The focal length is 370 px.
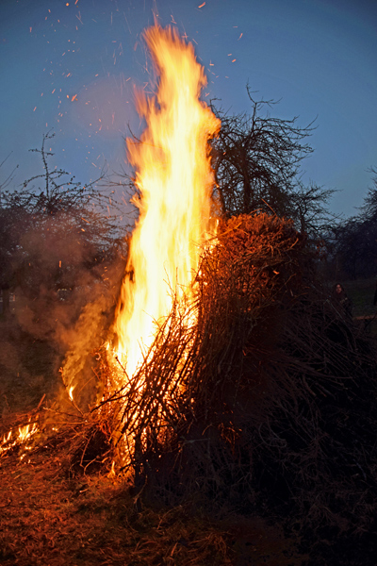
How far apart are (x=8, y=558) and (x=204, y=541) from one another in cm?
132

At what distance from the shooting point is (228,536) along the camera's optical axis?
2.72 meters

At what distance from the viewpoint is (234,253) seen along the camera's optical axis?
4.19 metres

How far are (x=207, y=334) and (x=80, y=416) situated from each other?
1.82 m

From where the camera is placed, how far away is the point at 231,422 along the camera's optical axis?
308 cm

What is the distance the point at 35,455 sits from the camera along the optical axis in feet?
13.6

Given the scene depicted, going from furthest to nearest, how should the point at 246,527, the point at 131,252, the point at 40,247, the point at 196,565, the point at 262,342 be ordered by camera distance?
1. the point at 40,247
2. the point at 131,252
3. the point at 262,342
4. the point at 246,527
5. the point at 196,565

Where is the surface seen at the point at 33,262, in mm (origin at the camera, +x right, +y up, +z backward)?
(-4465, 584, -10734)

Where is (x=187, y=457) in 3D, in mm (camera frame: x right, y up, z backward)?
(-12, -1449, -3105)

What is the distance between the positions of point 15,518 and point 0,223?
368 inches

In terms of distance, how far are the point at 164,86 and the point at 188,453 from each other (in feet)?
14.9

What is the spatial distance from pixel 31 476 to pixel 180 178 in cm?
378

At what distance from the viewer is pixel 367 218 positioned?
20531 mm

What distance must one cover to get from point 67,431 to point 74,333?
222 inches

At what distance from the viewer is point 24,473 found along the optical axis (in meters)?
3.77

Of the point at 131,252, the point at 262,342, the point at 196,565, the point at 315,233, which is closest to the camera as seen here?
the point at 196,565

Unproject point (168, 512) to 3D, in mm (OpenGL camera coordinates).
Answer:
(-159, -1805, -2932)

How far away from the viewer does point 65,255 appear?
37.0 feet

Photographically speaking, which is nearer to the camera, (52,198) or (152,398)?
(152,398)

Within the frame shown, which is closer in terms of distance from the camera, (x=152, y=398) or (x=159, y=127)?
(x=152, y=398)

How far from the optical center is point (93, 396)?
5.58 m

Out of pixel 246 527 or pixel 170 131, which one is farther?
pixel 170 131

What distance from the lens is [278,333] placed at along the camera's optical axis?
3.49 m
